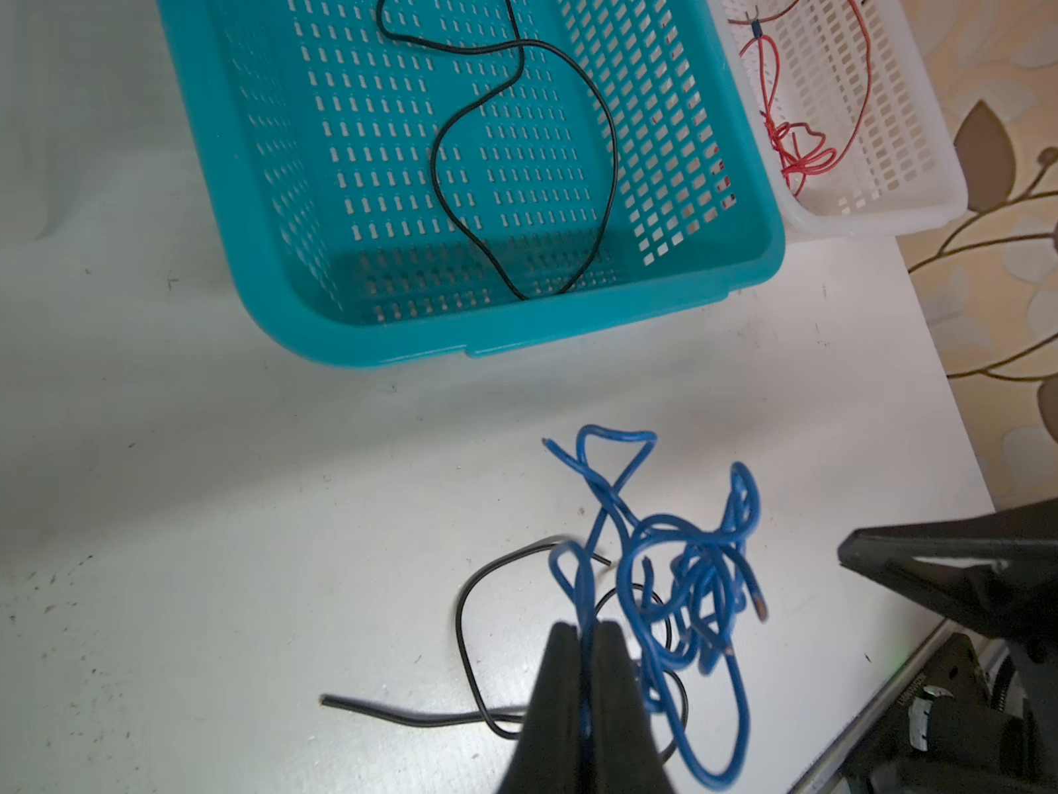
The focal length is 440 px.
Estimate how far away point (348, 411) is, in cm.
23.1
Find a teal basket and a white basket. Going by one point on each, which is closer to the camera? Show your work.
Teal basket: pixel (321, 106), depth ~ 25.5 cm
White basket: pixel (894, 188), depth ~ 41.7 cm
Comparison: 25.5 < 41.7
Closer to the camera: teal basket
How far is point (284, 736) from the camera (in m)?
0.194
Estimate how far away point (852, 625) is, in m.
0.362
